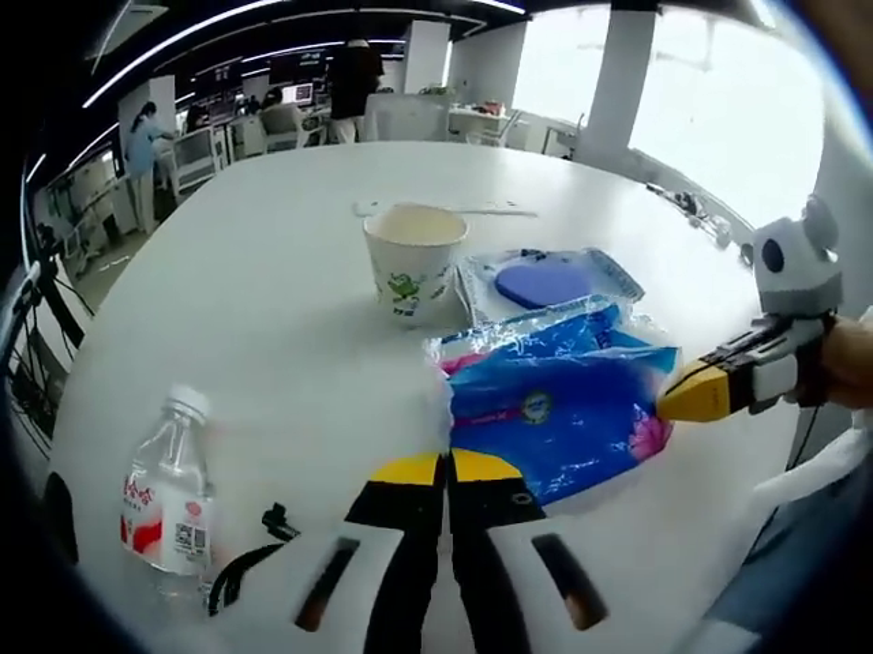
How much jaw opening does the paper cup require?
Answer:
approx. 6.2 centimetres
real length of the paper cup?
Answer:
approx. 8.8 centimetres
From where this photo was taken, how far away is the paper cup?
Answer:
approx. 17.3 centimetres
